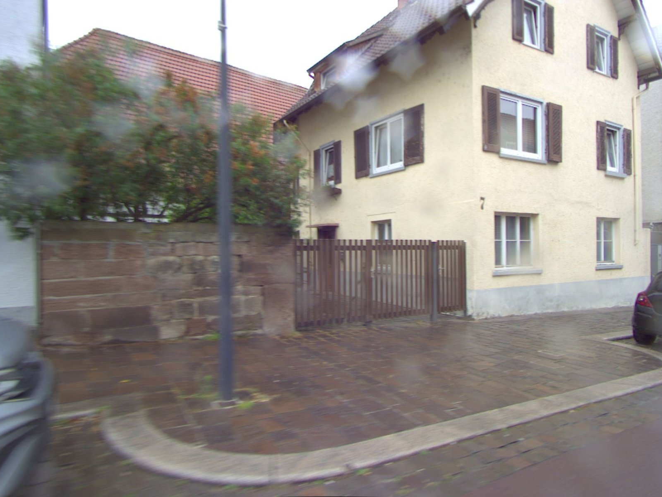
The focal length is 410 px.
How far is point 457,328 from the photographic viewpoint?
9.54 metres

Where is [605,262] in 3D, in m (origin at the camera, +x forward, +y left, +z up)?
(12.75, -8.60, -0.42)

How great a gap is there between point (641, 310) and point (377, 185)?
7.10 m

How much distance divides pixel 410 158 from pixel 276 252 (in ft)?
19.1

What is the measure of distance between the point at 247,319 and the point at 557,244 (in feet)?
29.8

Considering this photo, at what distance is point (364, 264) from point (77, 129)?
527cm

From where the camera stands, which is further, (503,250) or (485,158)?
(503,250)

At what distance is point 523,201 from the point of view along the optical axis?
34.5 feet

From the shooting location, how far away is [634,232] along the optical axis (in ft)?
44.3

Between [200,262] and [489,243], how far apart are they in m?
6.87

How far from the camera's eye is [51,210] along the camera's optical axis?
5005 millimetres

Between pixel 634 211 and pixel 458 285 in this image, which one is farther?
pixel 634 211

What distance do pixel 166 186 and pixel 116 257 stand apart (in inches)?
76.6

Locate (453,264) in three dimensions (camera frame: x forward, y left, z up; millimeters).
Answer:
(9915, -2991, -377)

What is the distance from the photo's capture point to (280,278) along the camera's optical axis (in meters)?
7.09

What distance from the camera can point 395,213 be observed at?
1168cm

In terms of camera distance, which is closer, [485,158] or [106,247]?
[106,247]

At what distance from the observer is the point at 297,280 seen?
24.5ft

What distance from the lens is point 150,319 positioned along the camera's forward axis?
6022 mm

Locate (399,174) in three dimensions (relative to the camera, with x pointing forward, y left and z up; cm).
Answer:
(1157, -193, 200)

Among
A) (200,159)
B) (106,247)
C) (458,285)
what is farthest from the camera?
(458,285)

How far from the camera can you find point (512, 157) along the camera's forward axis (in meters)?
10.4

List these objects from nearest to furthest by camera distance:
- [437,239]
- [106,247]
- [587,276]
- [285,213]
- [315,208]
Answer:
[106,247], [285,213], [437,239], [587,276], [315,208]
